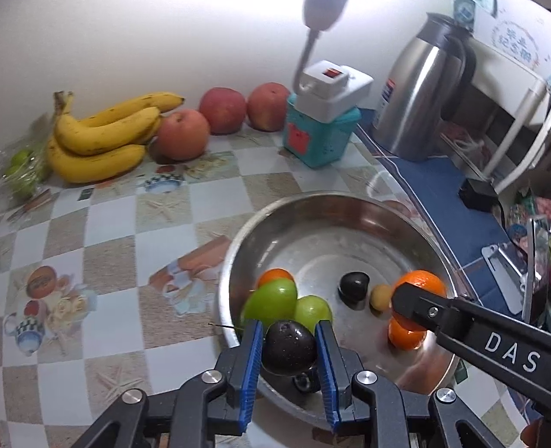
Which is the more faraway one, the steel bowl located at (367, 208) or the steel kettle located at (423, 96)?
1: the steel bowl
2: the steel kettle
2
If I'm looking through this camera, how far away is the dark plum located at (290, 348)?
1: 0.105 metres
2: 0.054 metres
1
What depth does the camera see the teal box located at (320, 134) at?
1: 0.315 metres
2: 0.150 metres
1
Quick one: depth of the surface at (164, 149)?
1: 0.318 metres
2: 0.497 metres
1
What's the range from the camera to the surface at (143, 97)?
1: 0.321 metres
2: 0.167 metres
1
